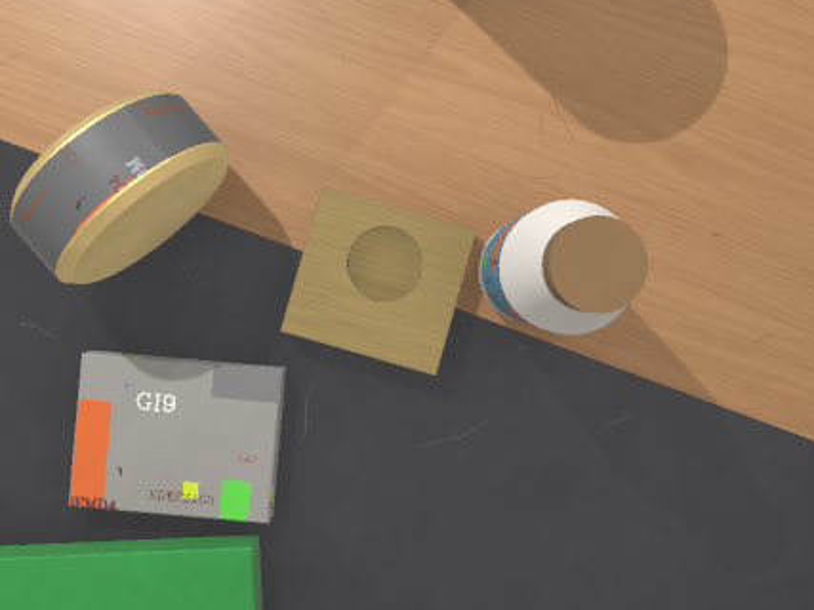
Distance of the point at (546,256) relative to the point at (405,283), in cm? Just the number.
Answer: 12
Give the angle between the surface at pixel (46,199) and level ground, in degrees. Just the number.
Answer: 23
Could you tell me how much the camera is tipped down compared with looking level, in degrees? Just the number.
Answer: 88
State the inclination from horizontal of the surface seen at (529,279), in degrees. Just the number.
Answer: 66
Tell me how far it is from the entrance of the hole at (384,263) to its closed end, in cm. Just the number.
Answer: 1
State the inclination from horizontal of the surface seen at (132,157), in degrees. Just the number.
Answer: 23
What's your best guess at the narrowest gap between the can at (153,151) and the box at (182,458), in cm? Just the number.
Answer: 4
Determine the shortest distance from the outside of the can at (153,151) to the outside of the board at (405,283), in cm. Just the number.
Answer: 4
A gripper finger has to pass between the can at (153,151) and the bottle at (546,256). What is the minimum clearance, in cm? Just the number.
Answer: 12
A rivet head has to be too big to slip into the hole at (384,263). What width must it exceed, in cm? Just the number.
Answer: 3
